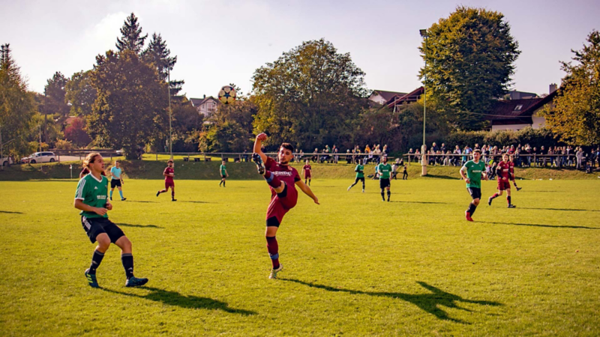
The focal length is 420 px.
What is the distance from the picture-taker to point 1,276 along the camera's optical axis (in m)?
7.67

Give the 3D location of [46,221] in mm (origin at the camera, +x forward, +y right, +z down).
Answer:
(14328, -8566, 1789)

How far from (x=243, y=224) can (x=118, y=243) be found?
655 cm

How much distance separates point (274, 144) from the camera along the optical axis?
194ft

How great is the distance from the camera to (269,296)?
6.58m

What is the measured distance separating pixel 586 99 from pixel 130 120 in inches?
2041

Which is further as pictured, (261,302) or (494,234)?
(494,234)

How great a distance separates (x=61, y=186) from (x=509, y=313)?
34.4 metres

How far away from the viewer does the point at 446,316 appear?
5.73m

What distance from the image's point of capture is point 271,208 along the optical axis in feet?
25.2

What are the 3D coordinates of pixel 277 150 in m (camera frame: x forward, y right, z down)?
(60.06, -3.25, -2.61)

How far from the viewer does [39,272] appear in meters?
7.96

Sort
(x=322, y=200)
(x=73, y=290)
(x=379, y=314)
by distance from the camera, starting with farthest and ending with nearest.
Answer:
(x=322, y=200) → (x=73, y=290) → (x=379, y=314)

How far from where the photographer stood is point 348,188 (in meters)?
27.4

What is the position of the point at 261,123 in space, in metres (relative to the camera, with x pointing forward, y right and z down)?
(58.91, -5.37, -6.31)

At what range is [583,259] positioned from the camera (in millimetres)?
8703

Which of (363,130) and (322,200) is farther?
(363,130)

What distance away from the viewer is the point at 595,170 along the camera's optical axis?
35594 mm

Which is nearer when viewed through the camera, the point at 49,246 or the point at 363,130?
the point at 49,246

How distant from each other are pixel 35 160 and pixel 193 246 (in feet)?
196

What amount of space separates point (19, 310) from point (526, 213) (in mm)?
15318

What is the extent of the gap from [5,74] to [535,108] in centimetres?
7225

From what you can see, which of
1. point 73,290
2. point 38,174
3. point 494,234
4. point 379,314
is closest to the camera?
point 379,314
